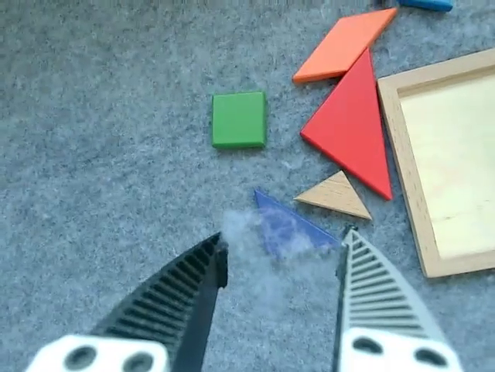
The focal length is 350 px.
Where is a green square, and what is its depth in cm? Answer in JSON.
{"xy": [239, 118], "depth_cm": 22.4}
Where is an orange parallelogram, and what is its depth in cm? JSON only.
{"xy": [344, 43], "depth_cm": 21.7}
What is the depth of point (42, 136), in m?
0.265
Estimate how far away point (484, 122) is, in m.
0.202
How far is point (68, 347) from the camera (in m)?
0.072
